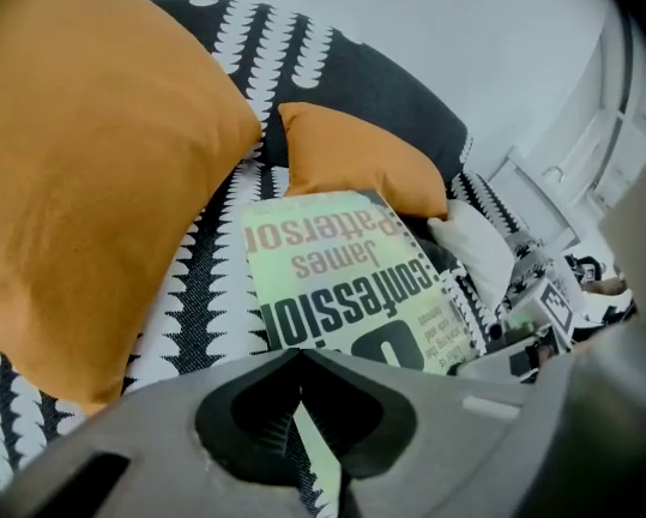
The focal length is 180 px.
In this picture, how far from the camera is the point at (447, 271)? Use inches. 11.5 in
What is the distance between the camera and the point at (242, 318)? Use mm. 135 mm
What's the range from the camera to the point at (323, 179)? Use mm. 224 mm
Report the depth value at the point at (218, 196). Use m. 0.211 m
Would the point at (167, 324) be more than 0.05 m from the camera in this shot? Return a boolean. True
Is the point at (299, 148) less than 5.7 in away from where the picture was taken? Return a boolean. False
